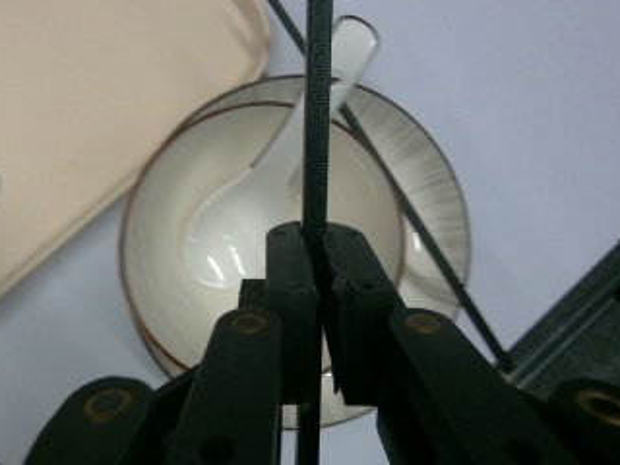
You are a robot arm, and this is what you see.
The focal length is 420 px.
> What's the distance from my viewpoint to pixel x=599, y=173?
11.6 inches.
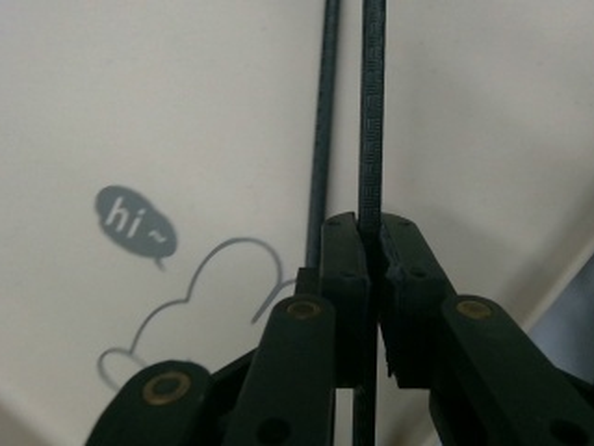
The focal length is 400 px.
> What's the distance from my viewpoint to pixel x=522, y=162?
4.4 inches.
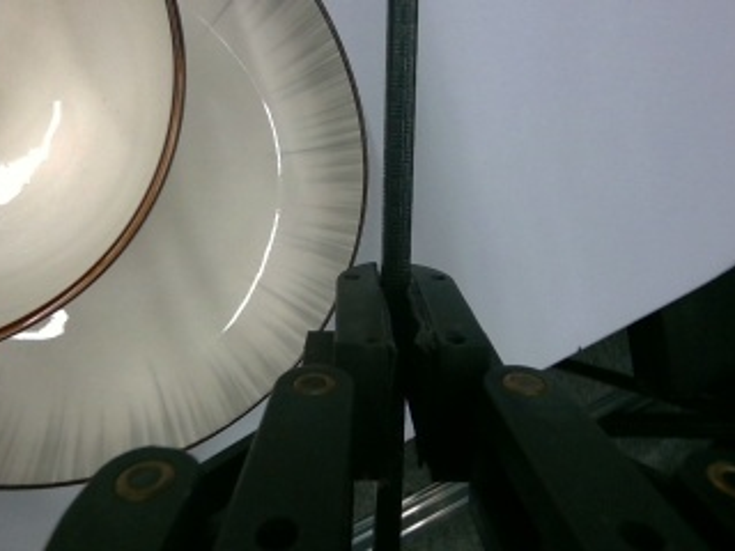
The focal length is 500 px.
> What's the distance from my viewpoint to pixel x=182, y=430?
6.3 inches.
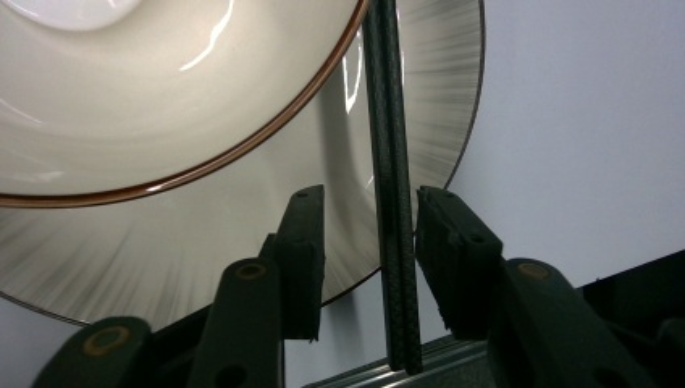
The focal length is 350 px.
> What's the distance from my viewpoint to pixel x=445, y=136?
5.1 inches.
